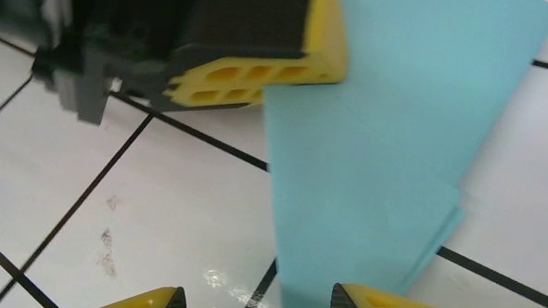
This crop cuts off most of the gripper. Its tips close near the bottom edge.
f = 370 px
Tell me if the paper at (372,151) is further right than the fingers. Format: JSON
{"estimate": true}
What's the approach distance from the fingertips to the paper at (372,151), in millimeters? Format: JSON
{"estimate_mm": 58}
